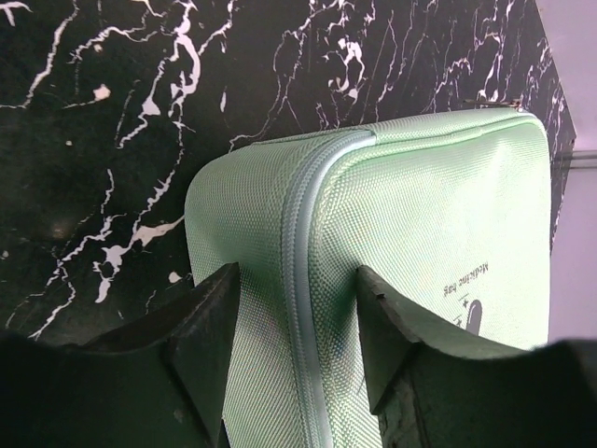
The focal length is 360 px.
The actual distance between the point at 243,77 and the point at 105,32 is close to 70 mm.
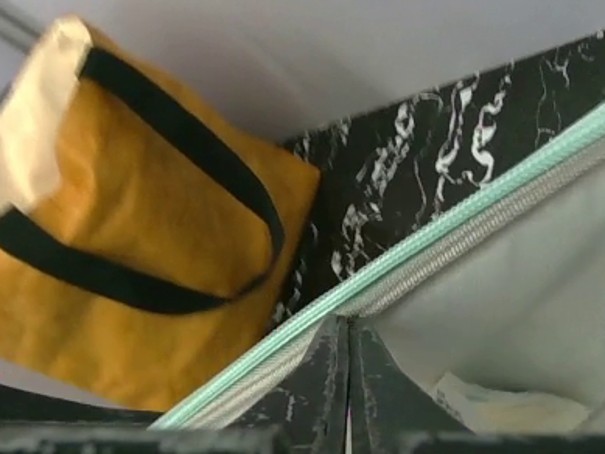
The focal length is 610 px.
The actual distance between the point at 257,302 and the point at 481,76 is close to 319 mm.
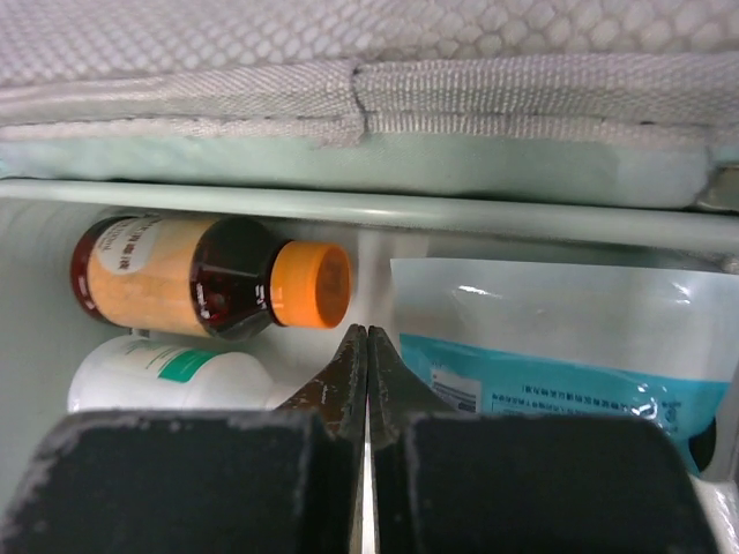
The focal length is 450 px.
The actual distance between the point at 256,514 and the point at 473,361 is close to 112 mm.
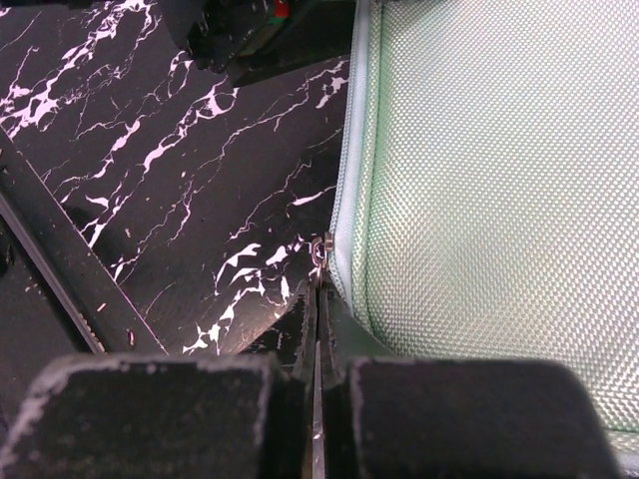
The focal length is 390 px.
The actual distance between the point at 51,266 and the point at 265,72 is close to 216 mm.
